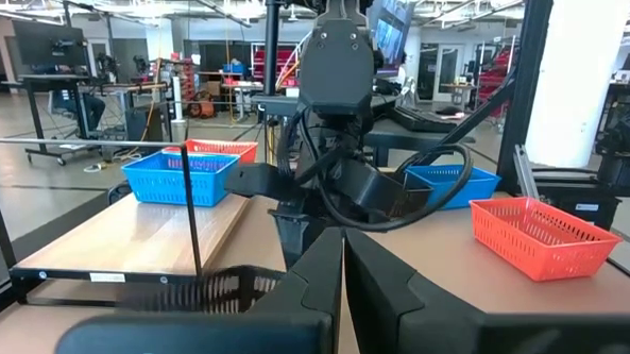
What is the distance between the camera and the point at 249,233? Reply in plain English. Close to 541 millimetres.
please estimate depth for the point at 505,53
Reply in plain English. Its depth is about 3442 millimetres.
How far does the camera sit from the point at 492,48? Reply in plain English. The camera is 3457 millimetres from the point at 492,48.
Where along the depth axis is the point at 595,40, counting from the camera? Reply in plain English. Maybe 694 millimetres.
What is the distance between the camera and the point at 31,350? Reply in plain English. About 318 millimetres from the camera.
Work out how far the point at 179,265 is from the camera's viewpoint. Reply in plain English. It's 377 millimetres away.
